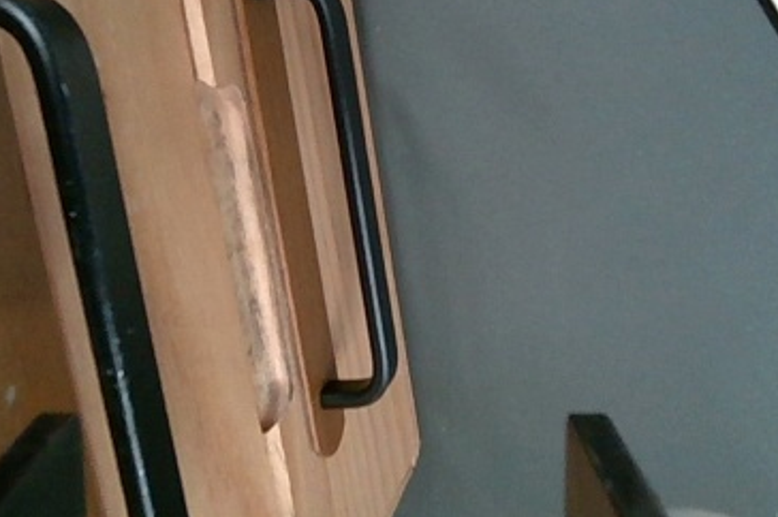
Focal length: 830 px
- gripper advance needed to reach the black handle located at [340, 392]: 16.2 centimetres
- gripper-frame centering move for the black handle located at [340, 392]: 0.2 centimetres left, then 6.5 centimetres down
